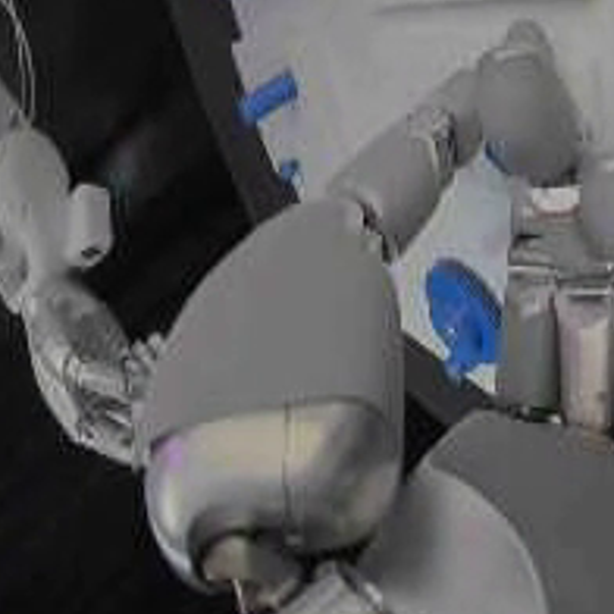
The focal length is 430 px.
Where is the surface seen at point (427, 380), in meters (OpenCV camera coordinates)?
(0.118, 0.062, 0.425)

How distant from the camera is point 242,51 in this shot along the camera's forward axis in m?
0.366

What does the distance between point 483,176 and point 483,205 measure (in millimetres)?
15

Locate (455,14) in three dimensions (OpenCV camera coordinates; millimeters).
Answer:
(51, -87, 135)

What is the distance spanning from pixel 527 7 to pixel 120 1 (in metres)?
0.854

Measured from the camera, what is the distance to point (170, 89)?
0.836m

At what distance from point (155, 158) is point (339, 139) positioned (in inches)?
28.88

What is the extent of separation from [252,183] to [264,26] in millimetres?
433

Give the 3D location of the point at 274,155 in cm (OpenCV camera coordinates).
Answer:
(-3.5, -11.3, 40.6)

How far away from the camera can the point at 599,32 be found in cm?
8.9

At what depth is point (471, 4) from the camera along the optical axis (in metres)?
0.125

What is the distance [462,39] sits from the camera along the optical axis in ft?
0.450

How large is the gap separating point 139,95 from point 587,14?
890 millimetres

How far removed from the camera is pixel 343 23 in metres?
0.208

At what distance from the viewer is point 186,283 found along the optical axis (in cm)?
107.7

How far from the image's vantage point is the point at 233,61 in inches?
19.03

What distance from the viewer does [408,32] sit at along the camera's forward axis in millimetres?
163
